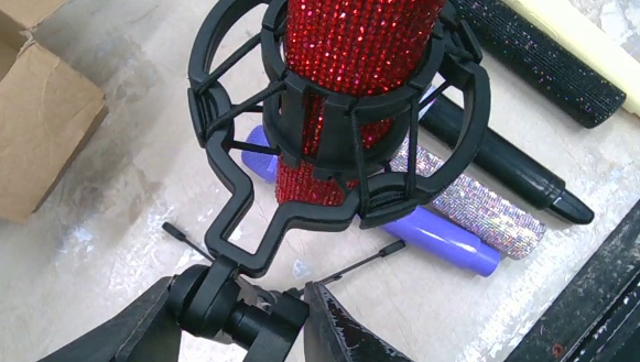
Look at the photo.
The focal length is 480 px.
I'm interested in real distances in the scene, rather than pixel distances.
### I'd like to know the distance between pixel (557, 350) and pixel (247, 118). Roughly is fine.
341 millimetres

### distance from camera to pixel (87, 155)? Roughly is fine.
439 millimetres

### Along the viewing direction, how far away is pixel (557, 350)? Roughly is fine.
416 millimetres

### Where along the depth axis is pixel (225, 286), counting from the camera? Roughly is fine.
118 millimetres

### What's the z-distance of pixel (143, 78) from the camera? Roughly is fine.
459 millimetres

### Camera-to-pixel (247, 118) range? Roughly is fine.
454 millimetres

